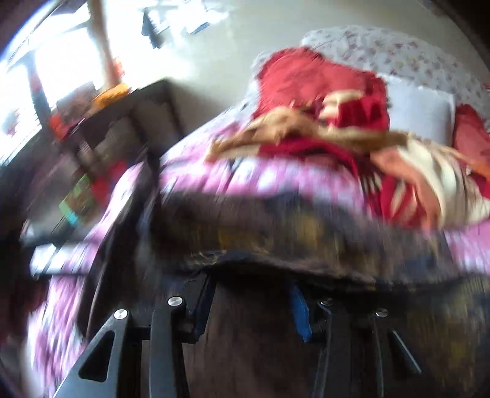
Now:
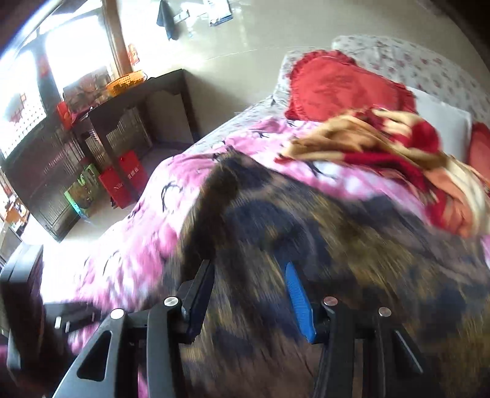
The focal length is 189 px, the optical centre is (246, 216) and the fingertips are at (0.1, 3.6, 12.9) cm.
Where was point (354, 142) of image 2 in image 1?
[272, 134]
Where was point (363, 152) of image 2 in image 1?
[280, 142]
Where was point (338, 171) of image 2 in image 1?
[256, 164]
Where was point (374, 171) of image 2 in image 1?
[297, 159]
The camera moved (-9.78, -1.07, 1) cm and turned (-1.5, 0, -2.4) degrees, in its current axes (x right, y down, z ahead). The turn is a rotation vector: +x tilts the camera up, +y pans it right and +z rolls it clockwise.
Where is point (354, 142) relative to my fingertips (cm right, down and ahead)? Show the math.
Same point in image 1: (272, 134)
Lens distortion: too large to triangulate
Estimated depth: about 19.4 cm
Right of the camera: about 13.4 cm
Down from the camera: about -9.2 cm
Offset = (right, down, depth) - fingertips = (13.4, -9.2, 19.4) - (0.1, 3.6, 12.9) = (13.3, -12.8, 6.5) cm
Between the fingers? no
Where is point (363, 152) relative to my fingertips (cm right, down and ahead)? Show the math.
Same point in image 1: (280, 142)
Lens distortion: too large to triangulate
Estimated depth: about 19.1 cm
Right of the camera: about 14.4 cm
Down from the camera: about -7.9 cm
Offset = (right, down, depth) - fingertips = (14.4, -7.9, 19.1) - (0.1, 3.6, 12.9) = (14.3, -11.5, 6.2) cm
Between the fingers? no
